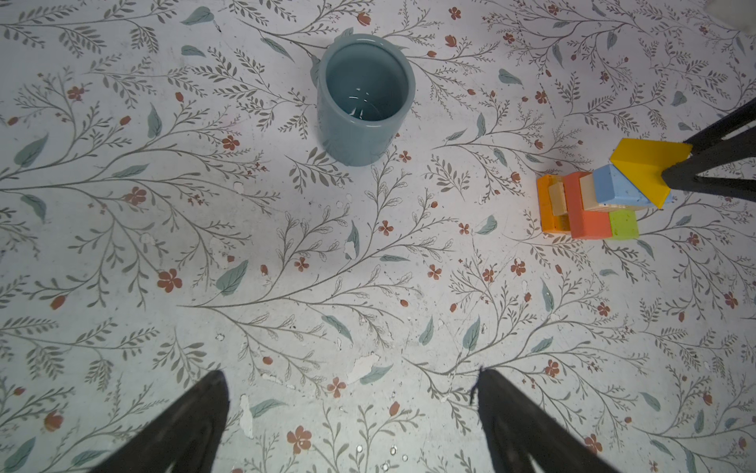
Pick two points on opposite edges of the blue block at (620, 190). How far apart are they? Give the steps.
True size: about 2.6 cm
Edges: (607, 204), (629, 181)
Apparent size = sqrt((629 - 607)^2 + (204 - 181)^2) = 32 px
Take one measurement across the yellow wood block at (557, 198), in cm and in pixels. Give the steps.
True size: about 3.1 cm
Edges: (555, 184), (560, 215)
Apparent size = sqrt((560 - 555)^2 + (215 - 184)^2) = 31 px
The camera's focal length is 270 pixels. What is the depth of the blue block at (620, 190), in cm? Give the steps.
Depth = focal length * true size / apparent size = 270 * 2.6 / 32 = 21.9 cm
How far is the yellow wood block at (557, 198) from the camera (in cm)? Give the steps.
Depth = focal length * true size / apparent size = 270 * 3.1 / 31 = 27.0 cm
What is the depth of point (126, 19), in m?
0.261
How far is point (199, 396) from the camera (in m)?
0.079
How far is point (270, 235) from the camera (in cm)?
24.5
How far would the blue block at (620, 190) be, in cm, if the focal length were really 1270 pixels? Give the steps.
Depth = focal length * true size / apparent size = 1270 * 2.6 / 32 = 103.2 cm
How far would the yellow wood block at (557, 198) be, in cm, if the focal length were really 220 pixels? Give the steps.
Depth = focal length * true size / apparent size = 220 * 3.1 / 31 = 22.0 cm
